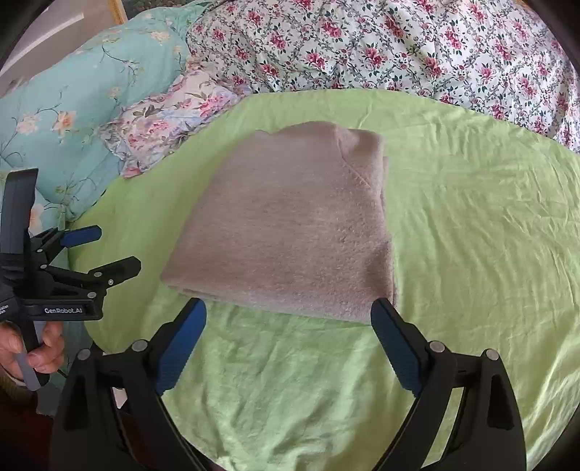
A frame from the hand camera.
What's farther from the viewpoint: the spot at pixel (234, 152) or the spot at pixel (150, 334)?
the spot at pixel (234, 152)
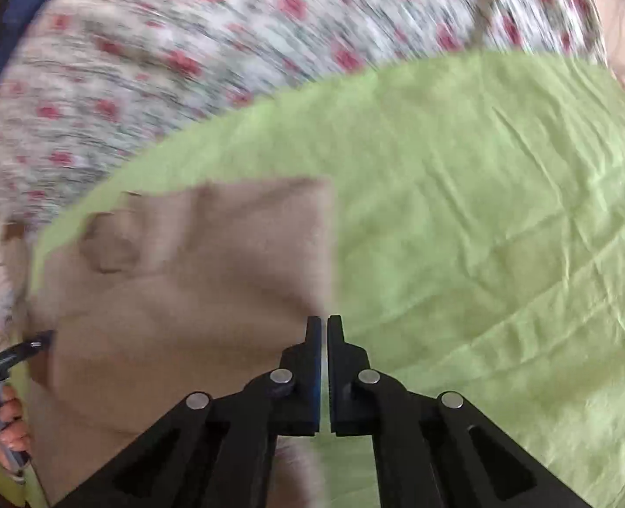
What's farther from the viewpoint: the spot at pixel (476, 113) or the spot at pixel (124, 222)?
the spot at pixel (124, 222)
